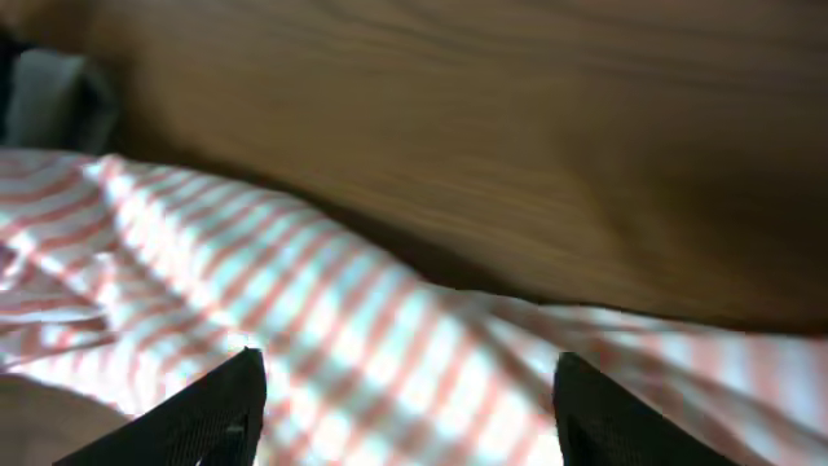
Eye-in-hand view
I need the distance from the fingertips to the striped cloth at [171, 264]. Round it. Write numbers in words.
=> Twenty-five centimetres
